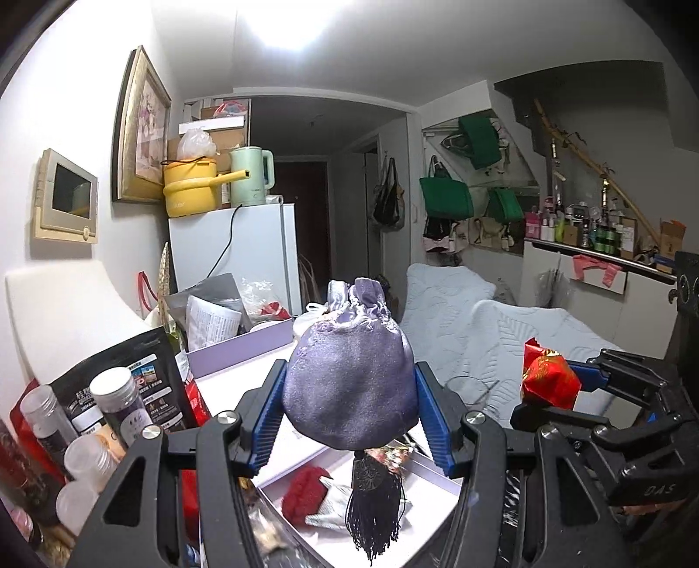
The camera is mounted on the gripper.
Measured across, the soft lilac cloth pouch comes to five centimetres.
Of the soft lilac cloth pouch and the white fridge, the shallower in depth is the soft lilac cloth pouch.
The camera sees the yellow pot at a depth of seventy-nine centimetres.
